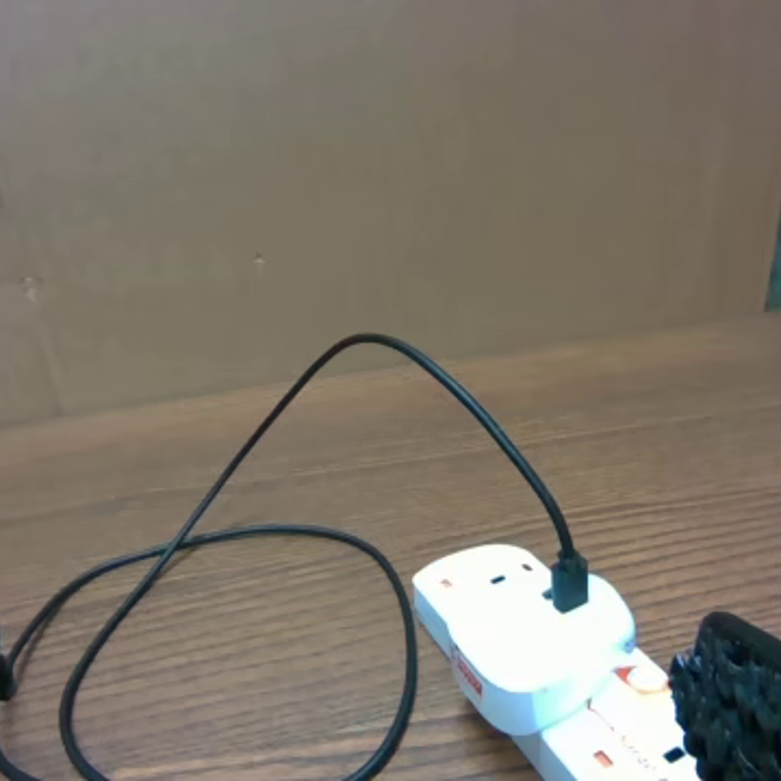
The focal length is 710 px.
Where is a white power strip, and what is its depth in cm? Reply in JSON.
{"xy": [558, 680], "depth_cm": 25.2}
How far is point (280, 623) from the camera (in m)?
0.361
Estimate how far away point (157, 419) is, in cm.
59.3
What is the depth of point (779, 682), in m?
0.075
